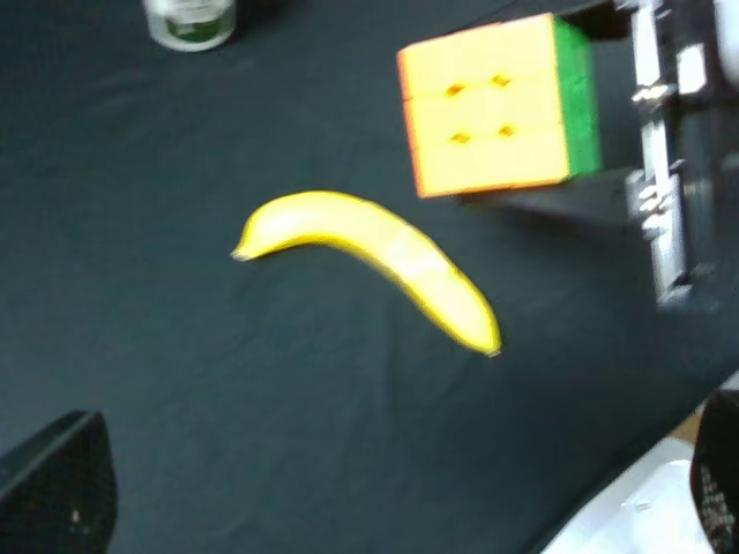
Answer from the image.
What depth would a depth sensor at the camera report for the point at pixel 191,21 in metres? -> about 0.49 m
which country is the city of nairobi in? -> kenya
How far from the cube at pixel 497,104 is the point at pixel 191,21 in metres? -> about 0.31 m
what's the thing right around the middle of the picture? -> a yellow banana
From the camera's point of view, which is nearer: the point at 82,307 or the cube at pixel 497,104? -> the cube at pixel 497,104
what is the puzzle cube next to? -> it's next to some shiny metal hardware on its right.
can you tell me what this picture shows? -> a banana and a puzzle cube sit on a dark surface, with some metal hardware on the right and part of a clear and green object at the top.
